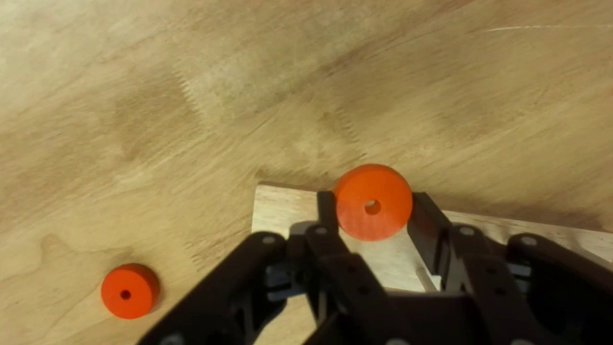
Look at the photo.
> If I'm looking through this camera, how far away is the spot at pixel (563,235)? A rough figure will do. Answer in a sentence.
In camera coordinates, the spot at pixel (563,235) has a depth of 8 inches.
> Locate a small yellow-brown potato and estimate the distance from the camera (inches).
I can't spot any small yellow-brown potato.
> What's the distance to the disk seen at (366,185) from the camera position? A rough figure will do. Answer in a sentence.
The disk seen at (366,185) sits 6 inches from the camera.
